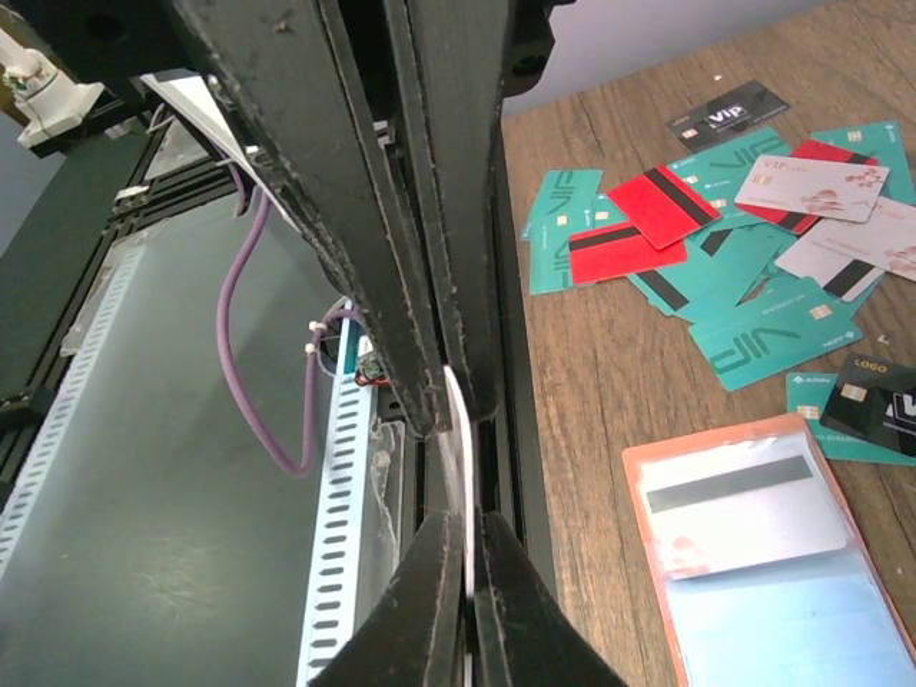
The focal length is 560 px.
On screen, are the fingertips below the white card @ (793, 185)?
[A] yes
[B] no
A
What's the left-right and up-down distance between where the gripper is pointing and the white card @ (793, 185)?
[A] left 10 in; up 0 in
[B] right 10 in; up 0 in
B
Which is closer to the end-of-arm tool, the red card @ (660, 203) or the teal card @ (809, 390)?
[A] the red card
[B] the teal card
B
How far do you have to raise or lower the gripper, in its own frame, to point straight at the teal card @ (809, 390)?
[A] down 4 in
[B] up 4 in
A
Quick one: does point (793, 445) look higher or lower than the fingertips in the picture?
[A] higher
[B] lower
A
